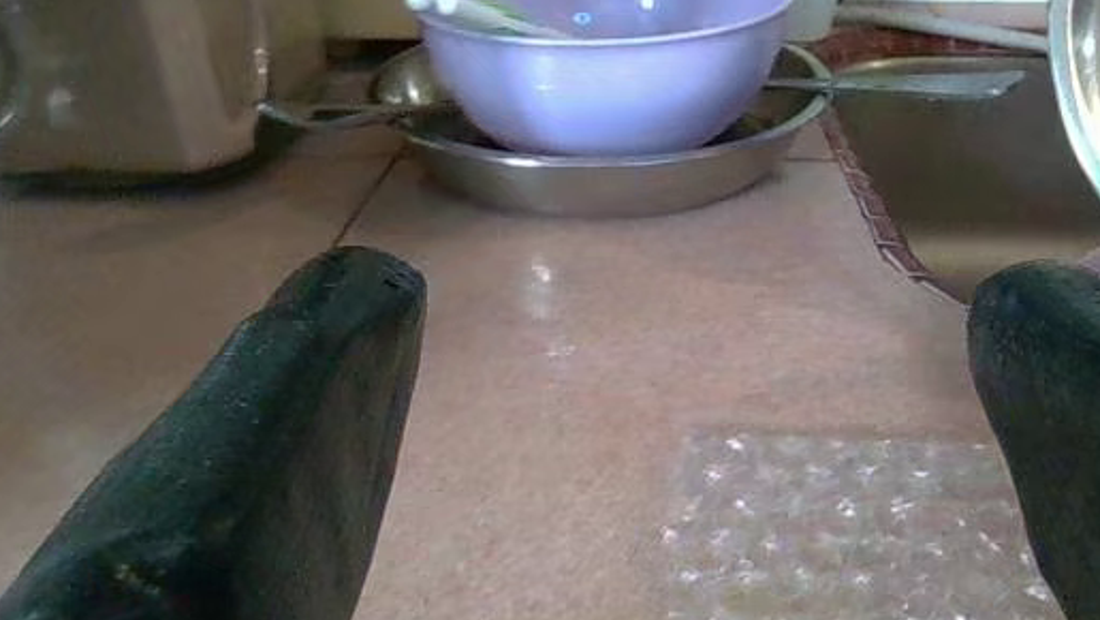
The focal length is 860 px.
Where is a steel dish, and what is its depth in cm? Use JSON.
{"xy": [592, 165], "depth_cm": 28.1}
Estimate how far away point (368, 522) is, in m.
0.084
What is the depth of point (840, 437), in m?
0.207
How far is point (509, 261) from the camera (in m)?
0.285
